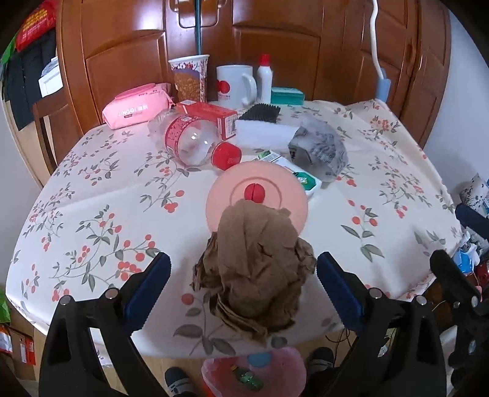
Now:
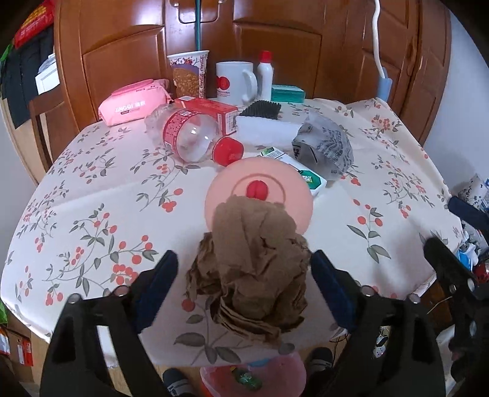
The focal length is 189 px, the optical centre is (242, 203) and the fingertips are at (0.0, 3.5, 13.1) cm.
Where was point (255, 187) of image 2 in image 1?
[252, 190]
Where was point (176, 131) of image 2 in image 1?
[177, 136]
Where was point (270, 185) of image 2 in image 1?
[267, 188]
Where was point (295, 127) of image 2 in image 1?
[292, 130]
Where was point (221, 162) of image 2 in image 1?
[220, 165]
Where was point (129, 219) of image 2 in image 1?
[133, 219]
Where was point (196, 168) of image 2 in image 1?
[197, 171]
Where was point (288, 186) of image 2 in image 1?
[284, 188]
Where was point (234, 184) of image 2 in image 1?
[233, 188]
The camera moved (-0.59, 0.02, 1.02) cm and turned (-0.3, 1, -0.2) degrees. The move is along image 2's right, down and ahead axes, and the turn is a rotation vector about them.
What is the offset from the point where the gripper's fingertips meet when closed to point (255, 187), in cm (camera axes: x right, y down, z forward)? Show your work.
Same point in image 1: (252, 190)
Lens distortion: small
With the camera's turn undone = (252, 190) rotated by (0.3, -1, 0.2) degrees = (249, 189)
Parallax in x = 249 - 255 = -6 px, too small to triangulate
Depth by eye ≈ 14.7 cm
Right of the camera = (x - centre x) × depth / focal length = (255 - 242) × 14.7 / 189 = 1.0 cm
Down from the camera = (y - centre y) × depth / focal length = (187 - 203) × 14.7 / 189 = -1.2 cm
From the fingertips = (right, down, depth) - fingertips = (1.0, -1.2, 14.7) - (0.0, 3.5, 13.1) = (1.0, -4.7, 1.6) cm
Would closing now pinch that exact spot? no
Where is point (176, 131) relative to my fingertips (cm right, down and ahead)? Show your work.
Same point in image 1: (177, 136)
Lens distortion: small
With the camera's turn undone = (177, 136) rotated by (0.3, -1, 0.2) degrees = (173, 134)
Parallax in x = 173 - 176 = -3 px, too small to triangulate
Depth by eye ≈ 19.1 cm
Right of the camera ≈ -7.3 cm
Down from the camera ≈ -8.1 cm
From the fingertips = (right, down, depth) - fingertips = (-7.3, -8.1, 19.1) - (0.0, 3.5, 13.1) = (-7.3, -11.6, 6.0) cm
Would closing now pinch that exact spot? no
